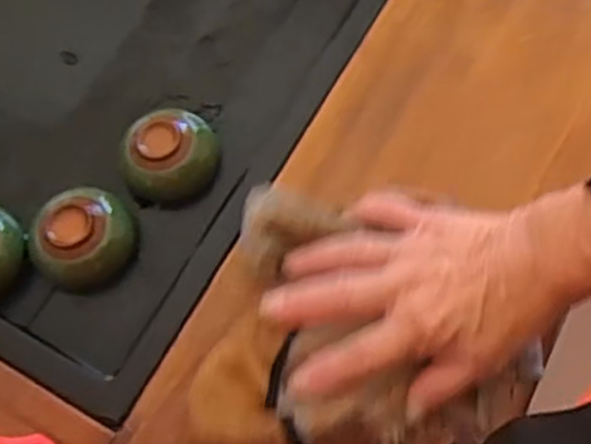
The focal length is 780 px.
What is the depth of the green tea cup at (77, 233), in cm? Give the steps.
Edges: (28, 237), (138, 237)
Physical size: about 6.8 cm
Apparent size = 138 - 28 = 110 px
Depth = focal length * physical size / apparent size = 780 * 6.8 / 110 = 48.2 cm
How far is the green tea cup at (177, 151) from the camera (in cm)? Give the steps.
Edges: (120, 157), (221, 157)
Physical size: about 6.5 cm
Apparent size = 221 - 120 = 101 px
Depth = focal length * physical size / apparent size = 780 * 6.5 / 101 = 50.2 cm
